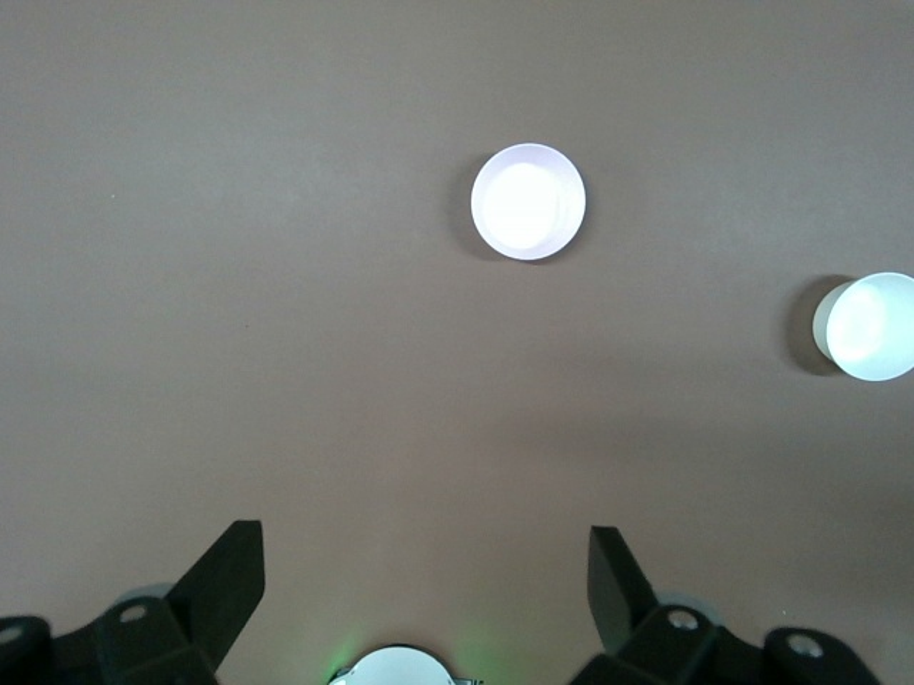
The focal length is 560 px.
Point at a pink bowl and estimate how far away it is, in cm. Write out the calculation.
Pixel: (529, 201)
Edges: (487, 161), (569, 243)
Span in pixels = sqrt((569 - 487)^2 + (243 - 161)^2) = 116 px
Actual span ≈ 12.7 cm
Distance = focal length * actual span / span in pixels = 560 * 12.7 / 116 = 61.3 cm
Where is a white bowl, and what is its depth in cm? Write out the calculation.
Pixel: (869, 327)
Edges: (863, 278), (863, 380)
Span in pixels = 380 - 278 = 102 px
Actual span ≈ 11.4 cm
Distance = focal length * actual span / span in pixels = 560 * 11.4 / 102 = 62.6 cm
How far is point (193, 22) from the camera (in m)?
0.59
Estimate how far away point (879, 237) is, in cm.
63.0
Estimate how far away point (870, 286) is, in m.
0.61
